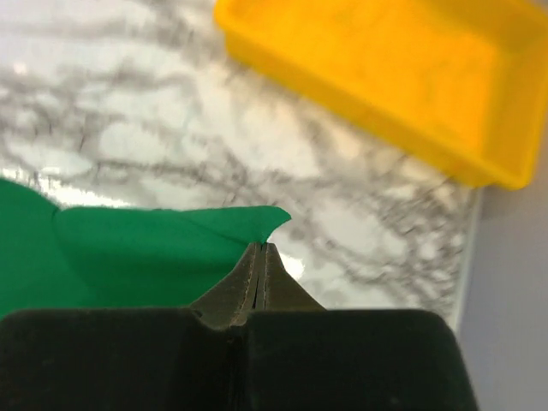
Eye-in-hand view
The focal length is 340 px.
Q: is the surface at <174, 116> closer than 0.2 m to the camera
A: Nope.
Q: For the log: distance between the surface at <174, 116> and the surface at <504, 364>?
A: 420 mm.
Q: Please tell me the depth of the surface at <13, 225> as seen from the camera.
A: 278 mm.
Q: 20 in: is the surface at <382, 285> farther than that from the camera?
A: Nope.
